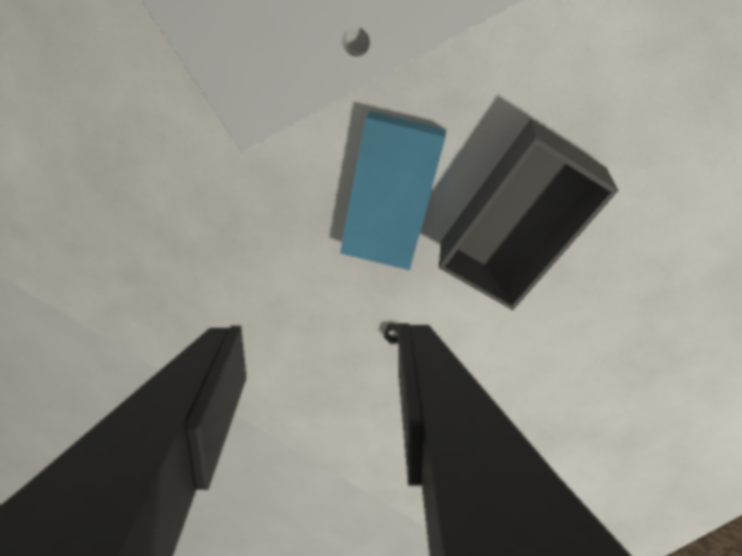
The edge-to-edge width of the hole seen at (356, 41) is 0.011 m.
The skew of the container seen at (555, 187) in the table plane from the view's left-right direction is 61°.
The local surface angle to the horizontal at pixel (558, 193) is 0°.
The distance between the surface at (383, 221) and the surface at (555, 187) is 0.076 m.
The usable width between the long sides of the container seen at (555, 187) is 0.035 m.
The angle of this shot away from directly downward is 32°.
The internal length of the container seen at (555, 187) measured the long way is 0.064 m.
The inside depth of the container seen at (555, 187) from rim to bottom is 0.023 m.
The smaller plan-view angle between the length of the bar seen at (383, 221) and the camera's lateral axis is 79°.
